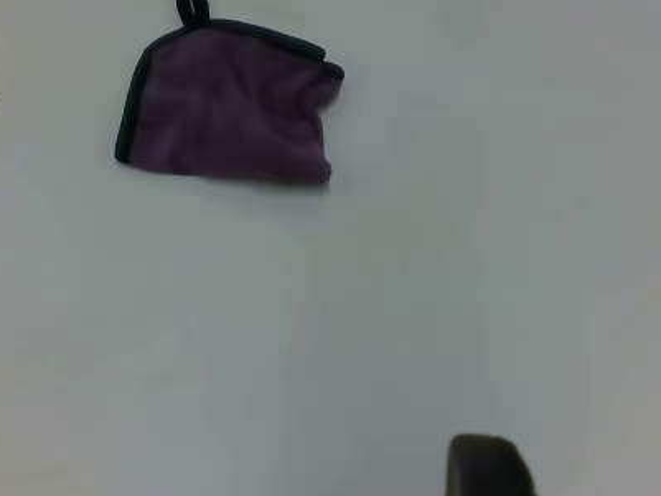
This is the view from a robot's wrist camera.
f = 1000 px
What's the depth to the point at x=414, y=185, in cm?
From the lens, the point at x=414, y=185 is about 57.0 centimeters away.
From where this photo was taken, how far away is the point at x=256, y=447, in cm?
In camera coordinates, the point at x=256, y=447 has a depth of 48.4 centimeters.
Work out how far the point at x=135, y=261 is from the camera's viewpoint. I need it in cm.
Looking through the camera, the point at x=135, y=261 is about 52.7 centimeters away.
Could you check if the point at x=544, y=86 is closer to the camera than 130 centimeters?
yes
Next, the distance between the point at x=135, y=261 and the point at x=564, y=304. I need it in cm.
The point at x=564, y=304 lies at a distance from the point at x=135, y=261 of about 22.8 centimeters.
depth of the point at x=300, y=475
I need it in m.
In this image, the depth of the point at x=300, y=475 is roughly 0.479 meters.
